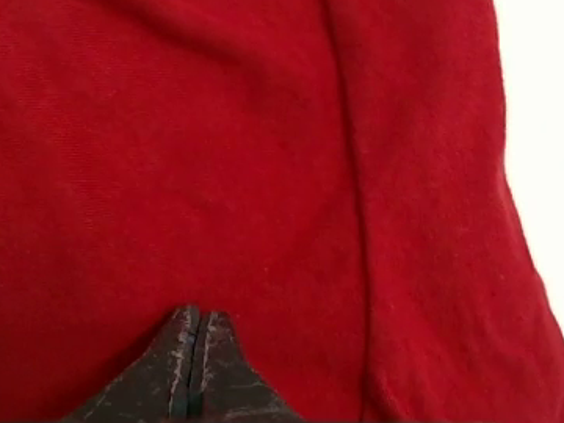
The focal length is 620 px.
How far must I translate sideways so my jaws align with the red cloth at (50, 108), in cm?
My estimate is 3.5 cm to the left.
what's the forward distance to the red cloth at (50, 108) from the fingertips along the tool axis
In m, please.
Still 0.034 m.
